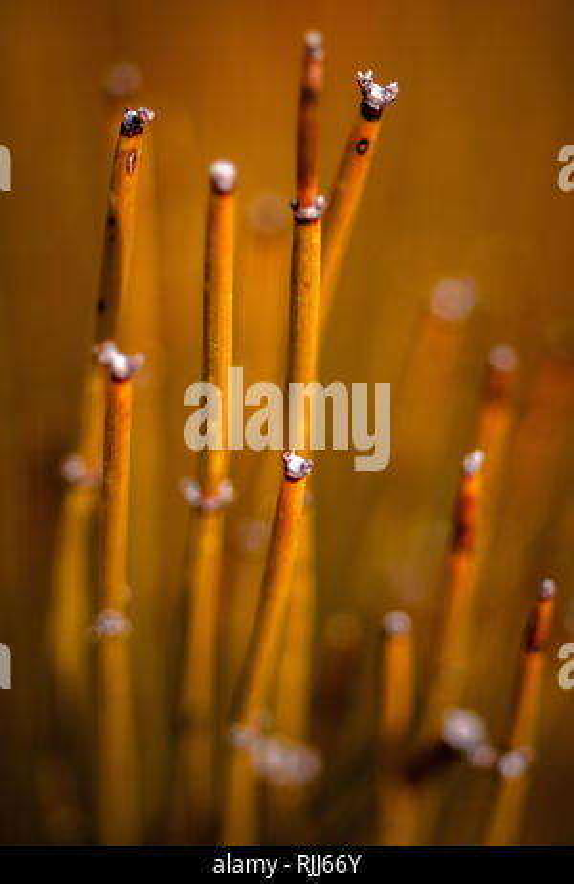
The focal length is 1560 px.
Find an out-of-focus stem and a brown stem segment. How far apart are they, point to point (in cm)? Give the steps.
Out-of-focus stem: at (523, 726), depth ≈ 21.3 cm
Brown stem segment: at (207, 523), depth ≈ 21.1 cm
Difference across the image ≈ 5.1 cm
Depth difference = 21.3 - 21.1 = 0.2 cm
Total distance = √(difference across the image² + depth difference²) = √(5.1² + 0.2²) = 5.1 cm
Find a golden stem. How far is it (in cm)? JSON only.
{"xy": [115, 641], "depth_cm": 21.7}
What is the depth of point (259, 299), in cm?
24.3
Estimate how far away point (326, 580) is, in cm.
29.0
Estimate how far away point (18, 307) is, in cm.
30.5
